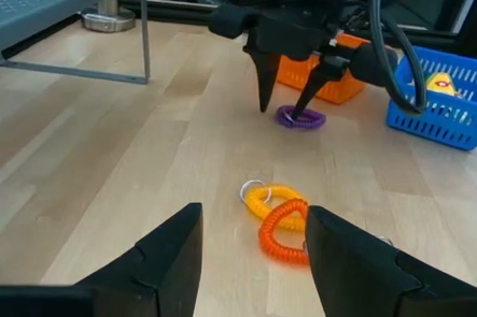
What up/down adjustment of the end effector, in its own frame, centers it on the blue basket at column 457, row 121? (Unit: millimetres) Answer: Down by 29 mm
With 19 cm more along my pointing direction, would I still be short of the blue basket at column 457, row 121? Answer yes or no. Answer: Yes
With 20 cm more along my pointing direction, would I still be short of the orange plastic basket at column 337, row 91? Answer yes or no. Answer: Yes
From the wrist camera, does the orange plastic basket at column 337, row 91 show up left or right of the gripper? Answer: Right
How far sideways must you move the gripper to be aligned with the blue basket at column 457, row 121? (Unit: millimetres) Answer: Right by 229 mm
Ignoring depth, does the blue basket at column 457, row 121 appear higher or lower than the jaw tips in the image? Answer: Higher
